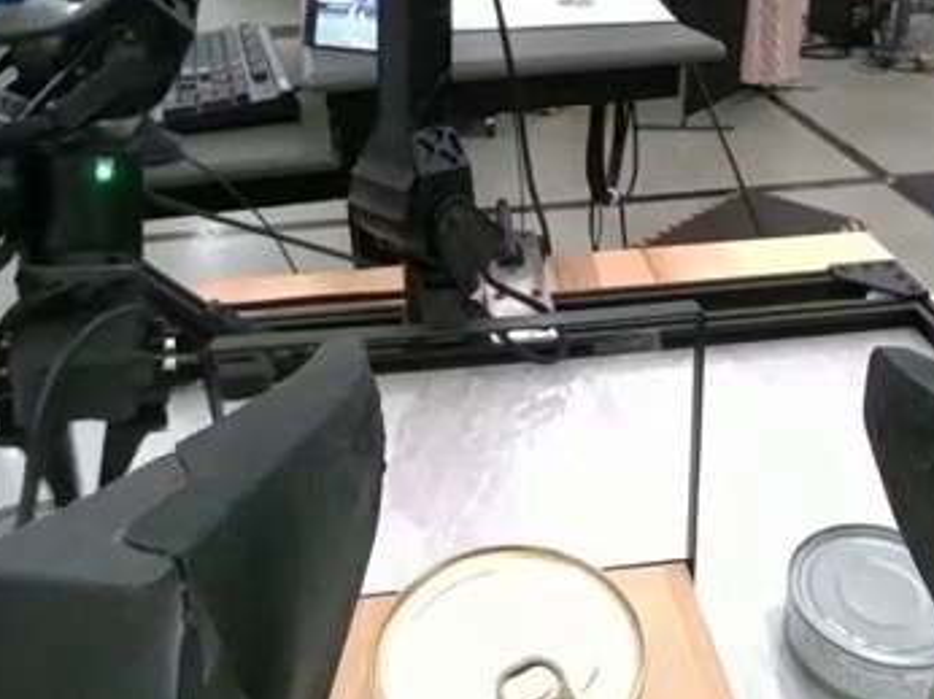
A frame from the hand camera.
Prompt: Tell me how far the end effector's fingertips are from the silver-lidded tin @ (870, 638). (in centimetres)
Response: roughly 35.0 cm

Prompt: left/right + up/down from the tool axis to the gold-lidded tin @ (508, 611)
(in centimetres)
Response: 2.5 cm left / 16.1 cm down

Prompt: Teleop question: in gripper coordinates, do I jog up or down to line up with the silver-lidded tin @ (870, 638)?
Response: down

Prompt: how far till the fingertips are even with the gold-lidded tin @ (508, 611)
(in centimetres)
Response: roughly 12.6 cm

